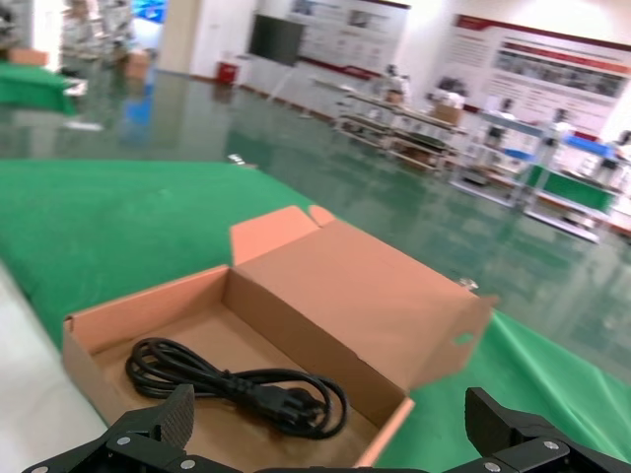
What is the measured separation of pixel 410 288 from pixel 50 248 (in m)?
0.433

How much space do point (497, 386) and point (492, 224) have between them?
3642mm

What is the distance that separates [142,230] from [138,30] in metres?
5.530

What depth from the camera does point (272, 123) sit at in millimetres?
4785

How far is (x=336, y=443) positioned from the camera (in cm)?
33.7

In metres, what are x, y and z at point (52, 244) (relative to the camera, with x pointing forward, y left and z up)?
(0.461, 0.319, -0.008)

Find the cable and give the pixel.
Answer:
[237,384]

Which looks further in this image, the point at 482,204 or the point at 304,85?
the point at 304,85

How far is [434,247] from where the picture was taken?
280.3 cm

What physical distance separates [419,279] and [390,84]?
497.5cm

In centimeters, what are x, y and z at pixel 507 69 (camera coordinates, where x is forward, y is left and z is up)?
(466.5, -231.3, 206.3)

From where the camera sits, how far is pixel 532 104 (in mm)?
4586

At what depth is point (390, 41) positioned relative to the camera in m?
5.184

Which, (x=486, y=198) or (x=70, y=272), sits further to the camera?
(x=486, y=198)

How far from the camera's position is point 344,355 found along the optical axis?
0.380 meters

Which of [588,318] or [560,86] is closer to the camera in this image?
[588,318]

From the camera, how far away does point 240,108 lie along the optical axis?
16.229ft

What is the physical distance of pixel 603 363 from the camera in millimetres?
2037
